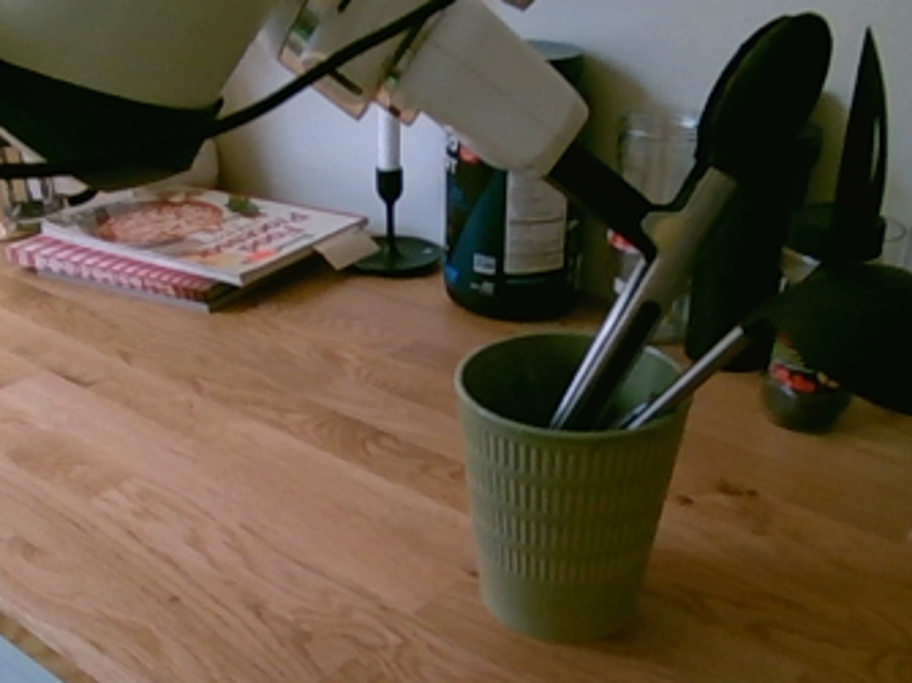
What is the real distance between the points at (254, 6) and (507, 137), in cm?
11.2
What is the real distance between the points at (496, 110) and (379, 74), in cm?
5.3
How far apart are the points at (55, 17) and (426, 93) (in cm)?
14.4
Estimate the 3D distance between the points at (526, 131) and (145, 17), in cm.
15.4
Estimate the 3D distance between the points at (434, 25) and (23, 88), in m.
0.16
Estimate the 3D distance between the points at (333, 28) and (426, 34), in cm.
5.4
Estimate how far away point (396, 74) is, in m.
0.45
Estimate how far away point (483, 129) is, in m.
0.44
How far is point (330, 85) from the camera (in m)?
0.49
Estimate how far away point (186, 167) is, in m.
0.45
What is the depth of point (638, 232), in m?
0.54
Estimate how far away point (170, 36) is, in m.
0.40
